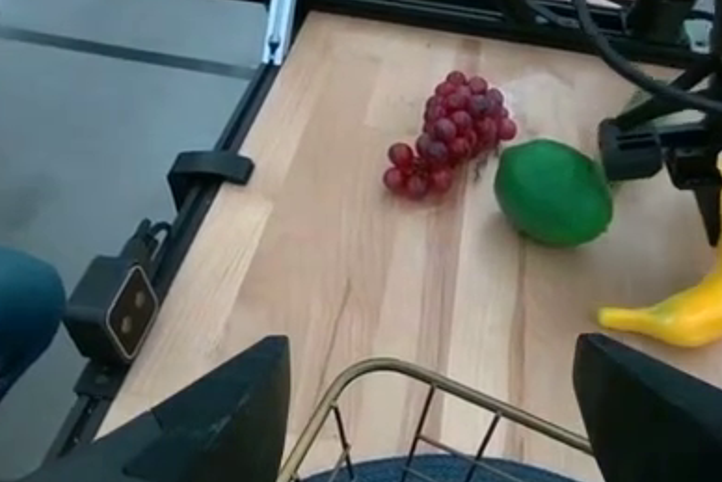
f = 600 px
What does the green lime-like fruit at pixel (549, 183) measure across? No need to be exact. 8 cm
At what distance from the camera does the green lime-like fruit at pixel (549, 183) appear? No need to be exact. 40 cm
